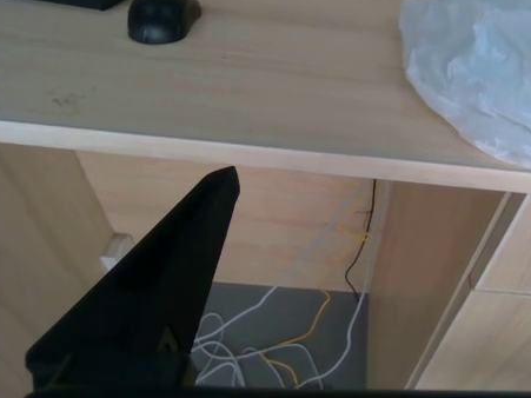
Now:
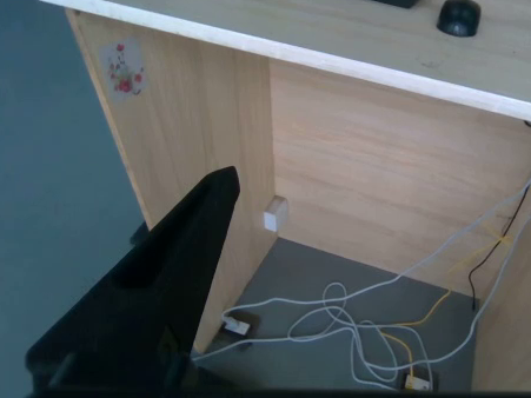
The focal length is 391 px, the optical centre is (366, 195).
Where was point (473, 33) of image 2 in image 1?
[180, 37]
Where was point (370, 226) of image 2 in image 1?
[231, 245]
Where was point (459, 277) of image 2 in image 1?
[337, 277]
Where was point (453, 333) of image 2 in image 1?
[341, 338]
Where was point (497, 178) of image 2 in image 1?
[342, 175]
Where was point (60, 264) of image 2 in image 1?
out of view
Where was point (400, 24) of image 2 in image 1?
[75, 36]
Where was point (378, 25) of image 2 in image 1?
[33, 42]
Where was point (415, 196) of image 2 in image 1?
[265, 206]
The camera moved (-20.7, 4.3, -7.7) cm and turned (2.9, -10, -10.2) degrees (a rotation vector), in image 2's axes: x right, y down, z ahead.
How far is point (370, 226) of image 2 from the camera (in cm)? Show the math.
In image 1: (231, 245)
Lens distortion: small
Corrected for the turn = (231, 245) rotated by (-2.9, 10, 10.2) degrees = (295, 245)
Parallax in x = 295 - 370 = -75 px
Pixels from centre = 295 - 366 = -71 px
Depth = (focal length · move right - pixels from centre · move ahead) / parallax = (391 · (-20.7) - (-71) · (-7.7)) / (-75) = (-8093.7 - 546.7) / (-75) = -8640.4 / (-75) = 115.2 cm
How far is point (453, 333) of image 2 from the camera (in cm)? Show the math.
In image 1: (341, 338)
Lens distortion: small
Corrected for the turn = (341, 338) rotated by (-2.9, 10, 10.2) degrees = (382, 360)
Parallax in x = 382 - 453 = -71 px
Pixels from centre = 382 - 366 = 16 px
Depth = (focal length · move right - pixels from centre · move ahead) / parallax = (391 · (-20.7) - 16 · (-7.7)) / (-71) = (-8093.7 - (-123.2)) / (-71) = -7970.5 / (-71) = 112.3 cm
